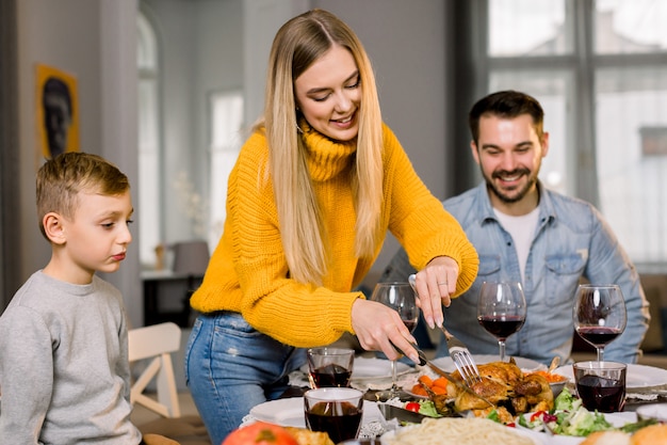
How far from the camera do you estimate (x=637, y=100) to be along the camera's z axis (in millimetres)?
6691

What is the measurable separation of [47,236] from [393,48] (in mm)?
5429

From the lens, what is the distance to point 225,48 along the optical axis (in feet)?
30.0

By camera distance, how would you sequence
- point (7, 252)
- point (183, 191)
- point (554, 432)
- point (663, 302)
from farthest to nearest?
point (183, 191) > point (663, 302) > point (7, 252) > point (554, 432)

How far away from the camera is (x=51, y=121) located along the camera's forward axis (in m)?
4.70

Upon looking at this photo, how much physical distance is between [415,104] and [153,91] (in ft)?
11.5

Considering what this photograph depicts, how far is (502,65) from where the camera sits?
6.96 meters

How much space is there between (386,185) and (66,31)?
367 centimetres

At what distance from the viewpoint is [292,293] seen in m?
1.59

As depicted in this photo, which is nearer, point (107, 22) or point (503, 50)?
point (107, 22)

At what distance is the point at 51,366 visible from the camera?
4.91ft

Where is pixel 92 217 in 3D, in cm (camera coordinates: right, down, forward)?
(-49, -1, 163)

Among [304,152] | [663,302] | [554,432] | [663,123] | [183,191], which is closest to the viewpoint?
[554,432]

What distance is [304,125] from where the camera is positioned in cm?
179

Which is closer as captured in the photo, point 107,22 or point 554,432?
point 554,432

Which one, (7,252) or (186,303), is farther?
(186,303)

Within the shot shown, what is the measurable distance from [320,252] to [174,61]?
7.88 m

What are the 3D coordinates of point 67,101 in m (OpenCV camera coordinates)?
(-1.63, -0.74, 4.93)

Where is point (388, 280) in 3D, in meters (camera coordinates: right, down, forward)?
(0.16, 0.17, 2.39)

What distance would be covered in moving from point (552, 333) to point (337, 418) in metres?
1.44

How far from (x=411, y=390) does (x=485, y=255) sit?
104 centimetres

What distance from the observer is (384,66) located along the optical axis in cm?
674

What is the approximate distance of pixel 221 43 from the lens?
914cm
